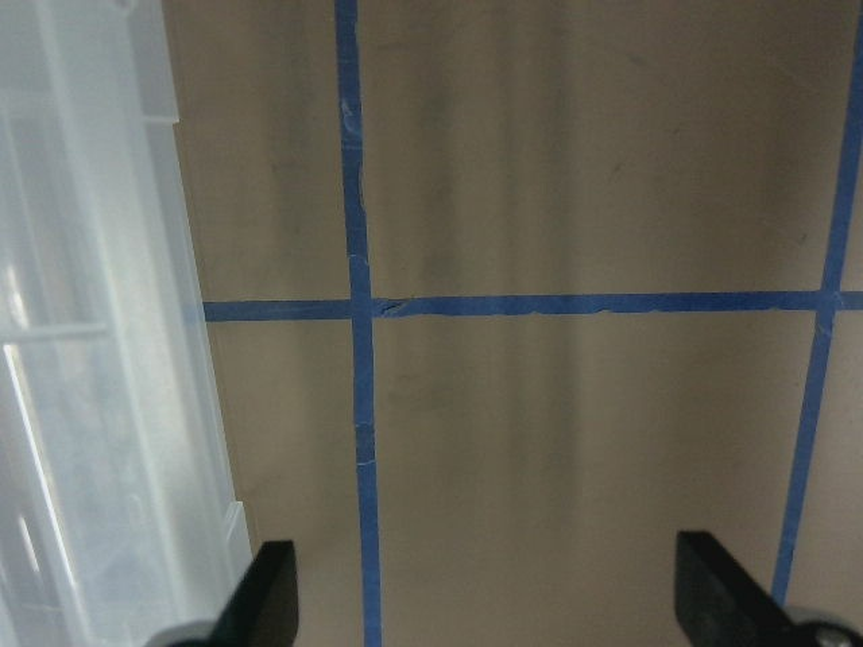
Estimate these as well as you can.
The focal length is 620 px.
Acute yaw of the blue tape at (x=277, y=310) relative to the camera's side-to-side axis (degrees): 1 degree
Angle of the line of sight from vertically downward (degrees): 16 degrees
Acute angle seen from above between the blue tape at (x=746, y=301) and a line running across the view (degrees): 1 degree
